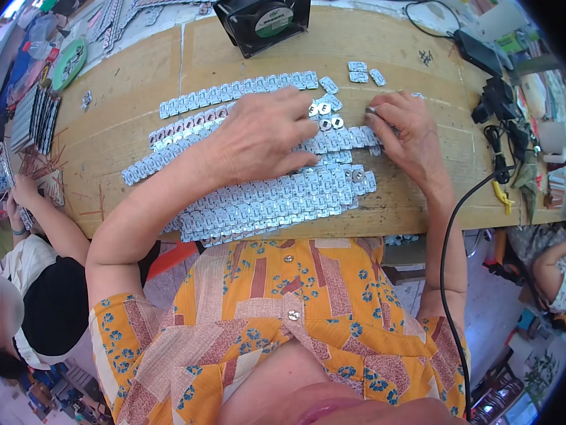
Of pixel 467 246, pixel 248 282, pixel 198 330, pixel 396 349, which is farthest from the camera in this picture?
pixel 467 246

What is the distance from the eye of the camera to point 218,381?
5.21 inches

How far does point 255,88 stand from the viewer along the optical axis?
0.918 feet

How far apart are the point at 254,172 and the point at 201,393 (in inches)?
8.30

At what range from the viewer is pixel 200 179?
20.5 cm

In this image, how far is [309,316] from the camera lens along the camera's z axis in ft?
0.677

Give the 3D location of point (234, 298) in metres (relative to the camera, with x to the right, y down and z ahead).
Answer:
(-0.053, 0.096, 0.226)

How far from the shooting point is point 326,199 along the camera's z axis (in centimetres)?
29.0

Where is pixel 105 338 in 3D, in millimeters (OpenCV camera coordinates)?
(-189, 134, 144)

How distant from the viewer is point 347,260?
278mm

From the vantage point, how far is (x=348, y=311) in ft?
0.663

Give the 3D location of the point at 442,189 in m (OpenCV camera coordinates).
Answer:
(0.203, -0.031, 0.220)

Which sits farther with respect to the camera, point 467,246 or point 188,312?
point 467,246

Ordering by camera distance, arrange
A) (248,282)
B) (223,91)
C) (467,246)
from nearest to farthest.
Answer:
(248,282) → (223,91) → (467,246)

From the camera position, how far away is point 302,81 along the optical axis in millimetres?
274

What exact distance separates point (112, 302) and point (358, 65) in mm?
464

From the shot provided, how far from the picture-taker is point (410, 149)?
0.212 metres

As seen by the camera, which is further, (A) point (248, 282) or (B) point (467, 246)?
(B) point (467, 246)

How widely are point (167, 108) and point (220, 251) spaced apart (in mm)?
247

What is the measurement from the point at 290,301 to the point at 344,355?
9.1 centimetres

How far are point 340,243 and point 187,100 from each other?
1.045ft

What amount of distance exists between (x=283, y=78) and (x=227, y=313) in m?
0.318

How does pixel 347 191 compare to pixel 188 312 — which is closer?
pixel 188 312
